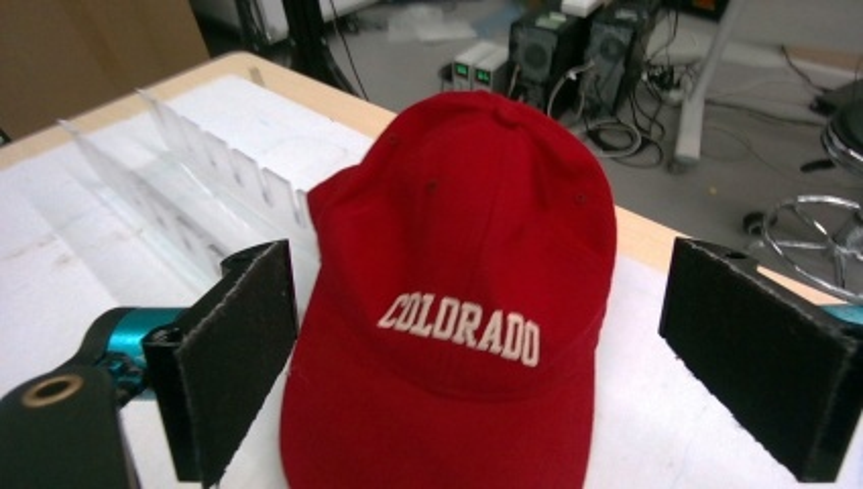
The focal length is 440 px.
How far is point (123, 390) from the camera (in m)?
0.062
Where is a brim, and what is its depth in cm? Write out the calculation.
Position in the image: (375, 432)
Endpoints: (285, 398), (593, 398)
Size in the image = 593 − 285 = 308 px
True size ≈ 16.6 cm
Depth = focal length × true size / size in the image = 440 × 16.6 / 308 = 23.7 cm
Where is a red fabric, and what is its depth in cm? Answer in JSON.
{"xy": [465, 229], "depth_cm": 21.3}
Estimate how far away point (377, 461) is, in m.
0.212
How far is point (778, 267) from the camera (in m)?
1.142
